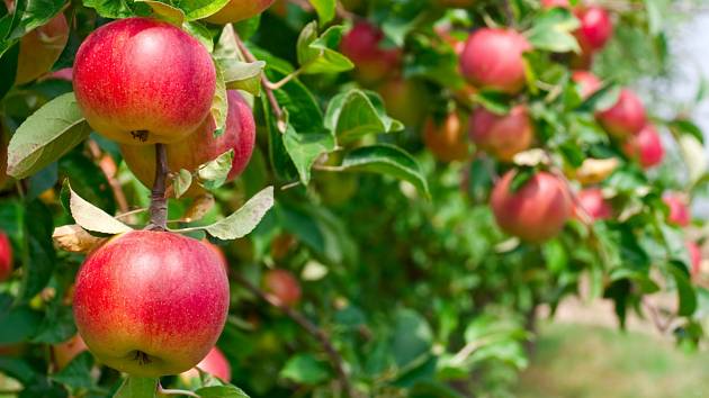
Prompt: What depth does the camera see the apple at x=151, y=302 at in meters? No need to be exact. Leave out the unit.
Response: 0.73

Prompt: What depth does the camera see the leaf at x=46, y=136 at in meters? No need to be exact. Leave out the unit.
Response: 0.79

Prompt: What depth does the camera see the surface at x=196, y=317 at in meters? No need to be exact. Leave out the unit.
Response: 0.74

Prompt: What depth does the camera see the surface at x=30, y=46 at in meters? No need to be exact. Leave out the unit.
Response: 0.92

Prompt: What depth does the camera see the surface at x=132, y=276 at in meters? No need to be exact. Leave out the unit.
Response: 0.73

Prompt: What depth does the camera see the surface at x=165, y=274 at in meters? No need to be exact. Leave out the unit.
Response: 0.73

